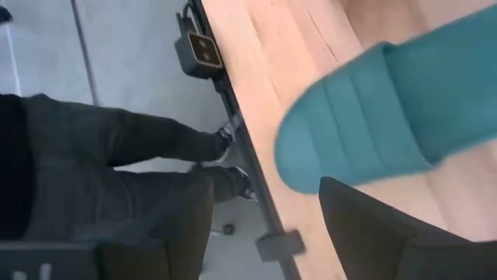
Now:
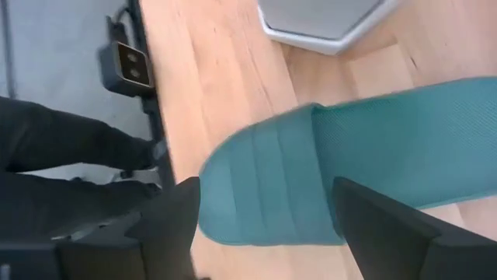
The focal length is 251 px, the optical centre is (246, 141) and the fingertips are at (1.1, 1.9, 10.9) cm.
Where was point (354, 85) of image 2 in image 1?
[423, 17]
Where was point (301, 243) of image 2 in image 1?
[389, 176]
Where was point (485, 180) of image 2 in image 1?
out of view
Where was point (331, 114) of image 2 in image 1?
[402, 51]
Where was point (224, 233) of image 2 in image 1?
[308, 182]
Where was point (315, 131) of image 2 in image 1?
[389, 69]
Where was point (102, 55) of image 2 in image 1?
[178, 46]
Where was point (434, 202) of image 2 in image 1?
out of view
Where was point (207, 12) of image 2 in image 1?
out of view
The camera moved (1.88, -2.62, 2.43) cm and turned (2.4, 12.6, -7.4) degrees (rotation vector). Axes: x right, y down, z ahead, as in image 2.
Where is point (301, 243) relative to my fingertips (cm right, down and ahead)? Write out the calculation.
In image 1: (389, 176)
Lens distortion: small
With the camera's turn undone = (389, 176) rotated by (-2.4, -12.6, 7.4) degrees = (318, 196)
Parallax in y = 196 - 243 = -47 px
Pixels from centre = 196 - 141 = 55 px
Depth = (focal length * move down - pixels from centre * move ahead) / parallax = (251 * (-2.62) - 55 * 2.43) / (-47) = (-657.62 - 133.65) / (-47) = -791.27 / (-47) = 16.8 cm
Right of the camera ~ 3.8 cm
Down from the camera ~ 7.0 cm
Offset = (right, down, depth) - fingertips = (3.8, 7.0, 16.8) - (1.1, 1.9, 10.9) = (2.7, 5.1, 5.9) cm
Is that point where the fingertips would close? no
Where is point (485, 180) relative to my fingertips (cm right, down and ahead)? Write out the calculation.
In image 1: out of view, so can't triangulate
Depth ~ 16.4 cm
Right of the camera ~ 15.9 cm
Down from the camera ~ 2.6 cm
Offset = (right, down, depth) - fingertips = (15.9, 2.6, 16.4) - (1.1, 1.9, 10.9) = (14.8, 0.7, 5.5) cm
Is that point where the fingertips would close? no
